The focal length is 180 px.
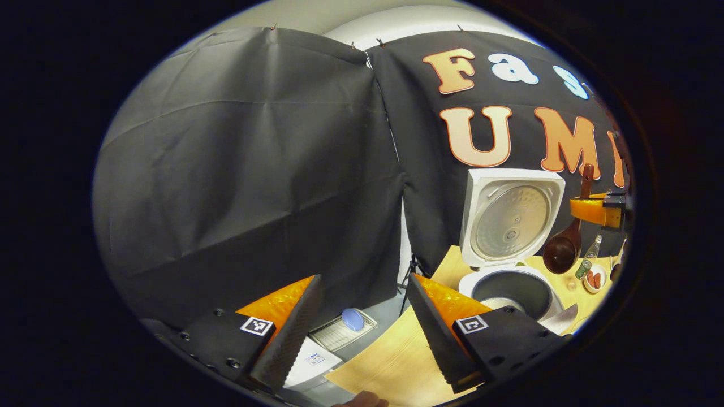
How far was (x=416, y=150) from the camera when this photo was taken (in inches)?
34.39

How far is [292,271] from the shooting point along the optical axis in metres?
0.519

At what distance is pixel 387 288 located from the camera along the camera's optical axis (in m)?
1.187

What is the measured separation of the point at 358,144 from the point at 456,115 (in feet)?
1.590

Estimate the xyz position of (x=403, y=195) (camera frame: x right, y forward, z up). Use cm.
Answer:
(23.1, 100.5, 5.8)

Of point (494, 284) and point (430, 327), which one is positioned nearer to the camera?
point (430, 327)

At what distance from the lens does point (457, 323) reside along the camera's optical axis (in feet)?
0.202

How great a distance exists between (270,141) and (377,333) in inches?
56.33

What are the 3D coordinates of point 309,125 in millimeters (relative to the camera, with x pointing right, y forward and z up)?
(-180, 535, 306)

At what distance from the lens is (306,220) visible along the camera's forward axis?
21.58 inches

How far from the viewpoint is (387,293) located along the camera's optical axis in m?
1.224

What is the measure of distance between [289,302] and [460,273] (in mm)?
625

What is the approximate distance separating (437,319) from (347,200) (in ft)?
2.065

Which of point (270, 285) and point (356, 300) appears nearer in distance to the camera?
point (270, 285)

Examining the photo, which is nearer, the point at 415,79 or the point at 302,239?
the point at 302,239

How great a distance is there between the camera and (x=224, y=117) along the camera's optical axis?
0.323 m

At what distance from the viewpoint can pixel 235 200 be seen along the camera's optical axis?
0.378m

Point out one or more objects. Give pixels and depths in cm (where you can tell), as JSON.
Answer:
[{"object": "wooden table", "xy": [396, 362]}, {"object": "white tray", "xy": [339, 333], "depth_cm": 94.3}, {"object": "dark inner pot", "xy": [512, 288]}, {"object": "spoon", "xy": [565, 243]}]
